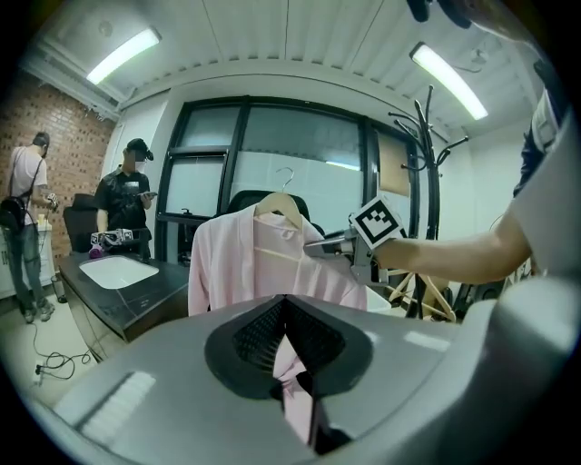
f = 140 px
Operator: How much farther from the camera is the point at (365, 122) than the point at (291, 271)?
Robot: 1.11 metres
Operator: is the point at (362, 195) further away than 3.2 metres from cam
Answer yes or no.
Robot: no
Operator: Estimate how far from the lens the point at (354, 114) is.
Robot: 1.40 metres
